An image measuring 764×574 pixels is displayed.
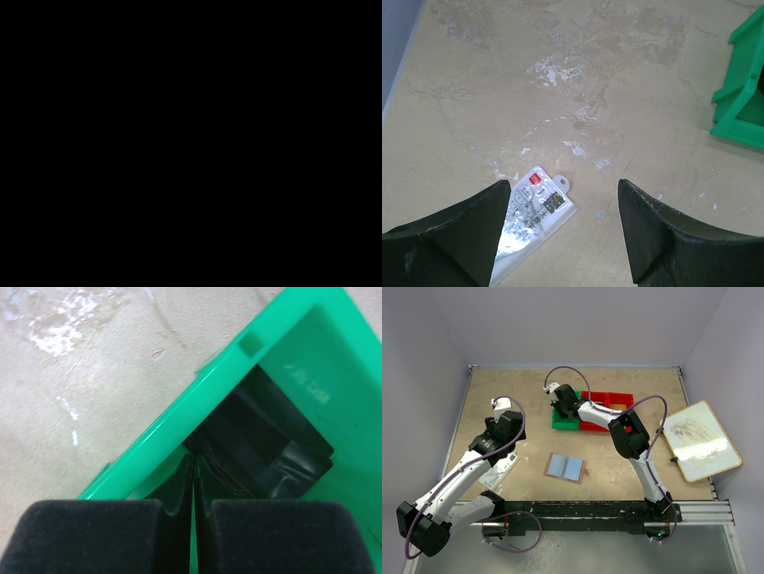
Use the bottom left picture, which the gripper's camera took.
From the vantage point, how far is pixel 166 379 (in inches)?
5.78

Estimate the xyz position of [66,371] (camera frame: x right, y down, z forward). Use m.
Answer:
(-0.077, -0.037, 0.138)

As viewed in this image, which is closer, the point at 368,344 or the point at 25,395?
the point at 368,344

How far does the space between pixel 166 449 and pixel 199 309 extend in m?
0.11

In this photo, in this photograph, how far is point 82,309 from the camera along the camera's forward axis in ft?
0.44

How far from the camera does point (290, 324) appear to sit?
0.242ft

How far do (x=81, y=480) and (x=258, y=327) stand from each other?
13.4 cm

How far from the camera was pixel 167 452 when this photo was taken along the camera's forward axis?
7.5cm

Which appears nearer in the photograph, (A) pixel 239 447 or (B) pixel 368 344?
(B) pixel 368 344

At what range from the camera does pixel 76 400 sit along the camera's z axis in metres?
0.14

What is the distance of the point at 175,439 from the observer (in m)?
0.07

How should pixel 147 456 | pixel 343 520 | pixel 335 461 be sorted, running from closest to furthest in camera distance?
pixel 343 520 → pixel 147 456 → pixel 335 461

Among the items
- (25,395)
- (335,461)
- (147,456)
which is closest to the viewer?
(147,456)

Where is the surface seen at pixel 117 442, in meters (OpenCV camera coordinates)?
(-0.049, 0.005, 0.148)

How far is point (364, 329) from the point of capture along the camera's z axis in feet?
0.26

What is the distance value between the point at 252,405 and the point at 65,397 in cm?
11.5

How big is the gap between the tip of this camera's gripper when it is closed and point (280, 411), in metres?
0.06

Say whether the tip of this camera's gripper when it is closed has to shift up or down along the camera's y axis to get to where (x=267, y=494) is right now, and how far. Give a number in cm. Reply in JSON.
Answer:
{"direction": "down", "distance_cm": 2.6}

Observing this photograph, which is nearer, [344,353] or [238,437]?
[344,353]

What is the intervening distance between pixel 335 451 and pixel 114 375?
0.15m

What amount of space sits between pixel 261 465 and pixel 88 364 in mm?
126

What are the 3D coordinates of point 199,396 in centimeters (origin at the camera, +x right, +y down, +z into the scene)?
(0.1, -1.2, 7.3)

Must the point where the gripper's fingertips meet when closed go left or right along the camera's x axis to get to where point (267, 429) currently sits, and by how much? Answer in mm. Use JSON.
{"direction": "right", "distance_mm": 48}

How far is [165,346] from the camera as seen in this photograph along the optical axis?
0.14 m

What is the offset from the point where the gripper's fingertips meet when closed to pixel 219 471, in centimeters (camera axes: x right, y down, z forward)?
(1.7, 0.8, 0.4)

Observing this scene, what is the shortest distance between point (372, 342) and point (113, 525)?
0.10 metres

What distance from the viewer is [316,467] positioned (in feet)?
0.53
